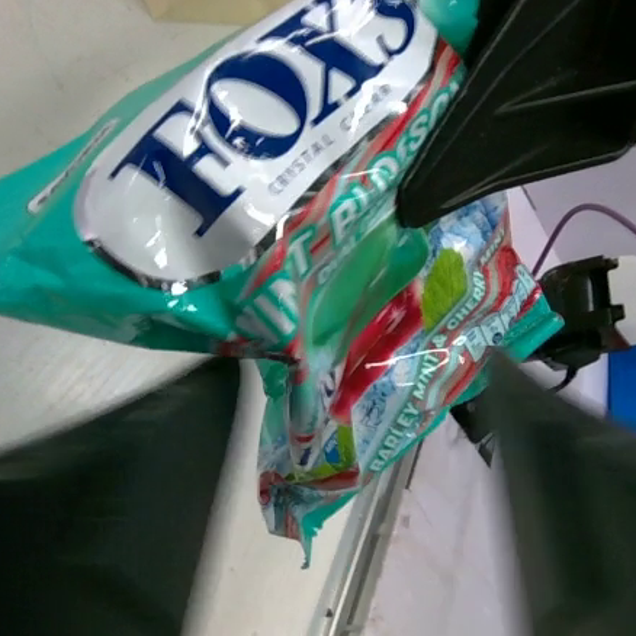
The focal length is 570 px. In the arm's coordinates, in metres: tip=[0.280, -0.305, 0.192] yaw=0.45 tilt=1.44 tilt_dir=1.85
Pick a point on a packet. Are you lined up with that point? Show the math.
Packet: at (292, 186)
Spot straight below the gripper: (352, 359)
Error right in the picture ≈ -0.051 m
Error up in the picture ≈ 0.011 m
Picture right, in the arm's axes = (cos(yaw), sin(yaw)) = (cos(0.45), sin(0.45)) = (0.900, 0.435)
Picture up, in the arm's axes = (-sin(yaw), cos(yaw)) = (-0.435, 0.900)
Move = error right × picture right + error up × picture up = -0.051 × (0.900, 0.435) + 0.011 × (-0.435, 0.900) = (-0.051, -0.012) m
New position = tip + move = (0.280, -0.305) + (-0.051, -0.012) = (0.229, -0.317) m
Length of the move = √((-0.051)² + (-0.012)²) = 0.052 m
Lined up (within 0.02 m)? 0.052 ≥ 0.02, so no
